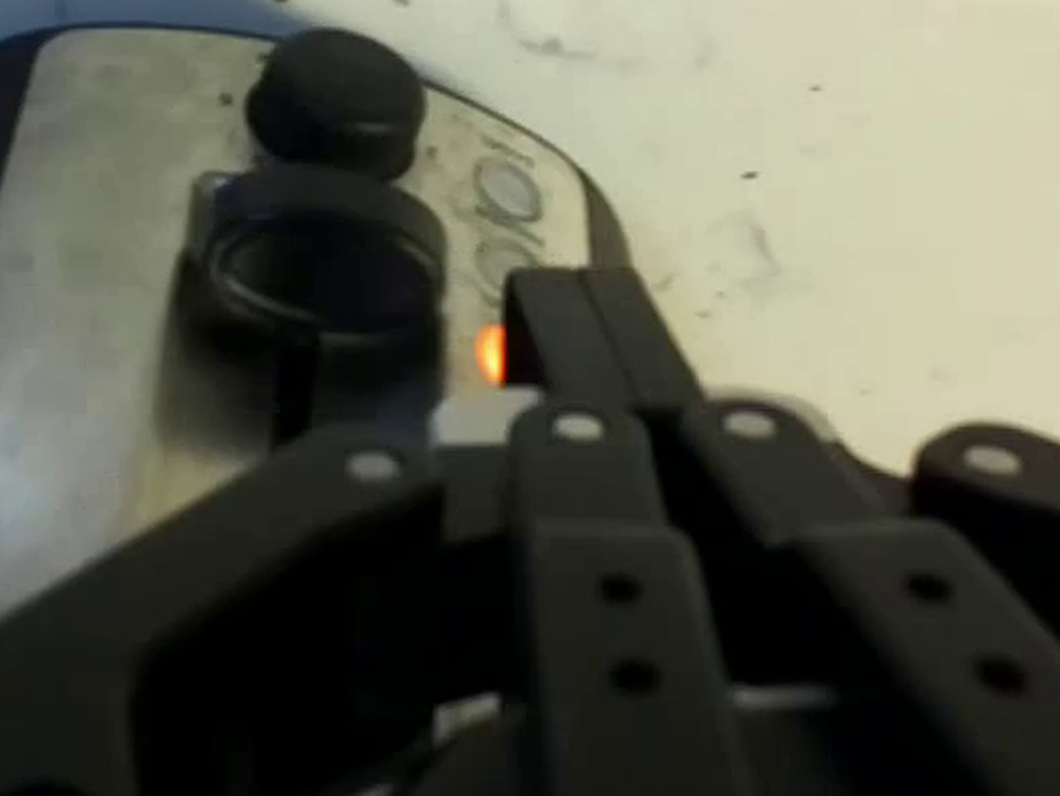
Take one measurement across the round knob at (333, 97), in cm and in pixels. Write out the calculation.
True size: about 2.7 cm
Edge pixels: (255, 83), (423, 115)
Size in the image = sqrt((423 - 255)^2 + (115 - 83)^2) = 171 px
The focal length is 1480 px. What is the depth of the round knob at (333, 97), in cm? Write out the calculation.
Distance from the camera = focal length * true size / size in the image = 1480 * 2.7 / 171 = 23.4 cm
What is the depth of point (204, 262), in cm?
21.0
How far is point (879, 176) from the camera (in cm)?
29.5
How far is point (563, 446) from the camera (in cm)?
12.5
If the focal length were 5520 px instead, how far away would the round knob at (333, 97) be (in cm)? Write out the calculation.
Distance from the camera = focal length * true size / size in the image = 5520 * 2.7 / 171 = 87.2 cm
